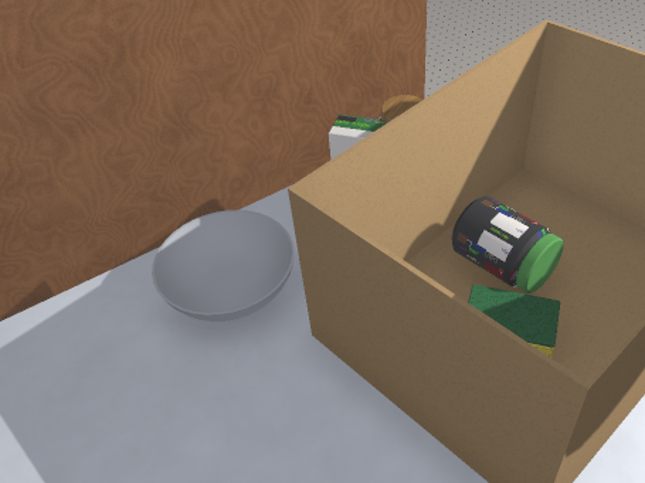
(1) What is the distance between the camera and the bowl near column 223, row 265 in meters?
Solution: 0.829 m.
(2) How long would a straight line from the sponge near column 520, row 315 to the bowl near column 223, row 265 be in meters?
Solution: 0.364 m.
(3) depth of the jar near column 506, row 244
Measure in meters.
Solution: 0.722 m.
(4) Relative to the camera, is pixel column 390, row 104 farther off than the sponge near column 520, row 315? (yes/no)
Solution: Yes.
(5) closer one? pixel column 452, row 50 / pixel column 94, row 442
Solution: Pixel column 94, row 442.
